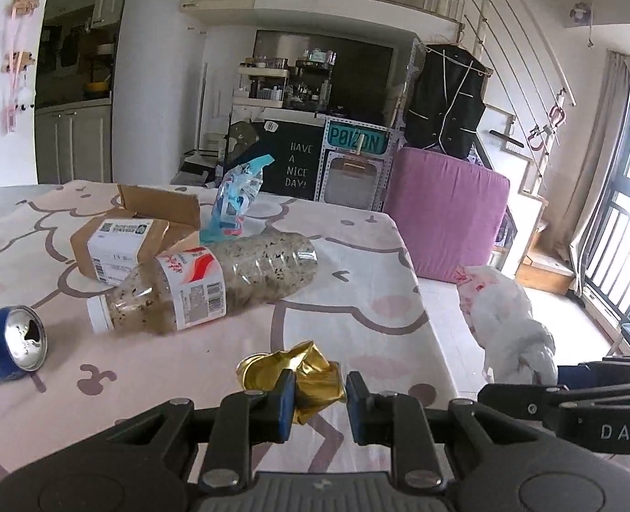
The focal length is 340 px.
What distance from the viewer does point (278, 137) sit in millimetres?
2026

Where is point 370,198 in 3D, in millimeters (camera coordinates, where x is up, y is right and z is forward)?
(359, 338, 2067)

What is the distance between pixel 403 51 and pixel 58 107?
2.46 metres

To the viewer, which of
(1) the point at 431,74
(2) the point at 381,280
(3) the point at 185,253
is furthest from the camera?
(1) the point at 431,74

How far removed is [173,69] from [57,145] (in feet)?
3.60

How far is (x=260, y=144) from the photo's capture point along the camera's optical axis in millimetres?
2053

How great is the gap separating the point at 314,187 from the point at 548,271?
185.3cm

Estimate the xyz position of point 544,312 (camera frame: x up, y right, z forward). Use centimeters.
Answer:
(-34.1, 159.7, 197.1)

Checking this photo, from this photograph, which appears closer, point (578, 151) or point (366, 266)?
point (366, 266)

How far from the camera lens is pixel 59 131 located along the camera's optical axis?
6.240 ft

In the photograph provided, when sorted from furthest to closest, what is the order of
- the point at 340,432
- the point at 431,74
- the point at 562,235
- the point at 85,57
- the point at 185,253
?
the point at 562,235
the point at 85,57
the point at 431,74
the point at 185,253
the point at 340,432

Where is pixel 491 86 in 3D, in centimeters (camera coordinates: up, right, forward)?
(106.5, 104.6, 169.7)

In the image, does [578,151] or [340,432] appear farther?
[578,151]

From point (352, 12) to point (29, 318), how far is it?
2010mm

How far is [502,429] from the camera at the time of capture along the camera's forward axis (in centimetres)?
7.4

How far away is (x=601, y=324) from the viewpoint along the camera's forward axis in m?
1.90

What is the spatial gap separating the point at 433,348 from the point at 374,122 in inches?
74.28

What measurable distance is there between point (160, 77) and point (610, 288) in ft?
11.59

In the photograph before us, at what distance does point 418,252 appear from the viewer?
1971 millimetres

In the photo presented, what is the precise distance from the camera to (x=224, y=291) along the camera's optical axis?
286 millimetres

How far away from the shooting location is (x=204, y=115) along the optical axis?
227.4 centimetres

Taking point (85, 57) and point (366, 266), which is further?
point (85, 57)

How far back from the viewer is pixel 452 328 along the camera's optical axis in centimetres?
163.8
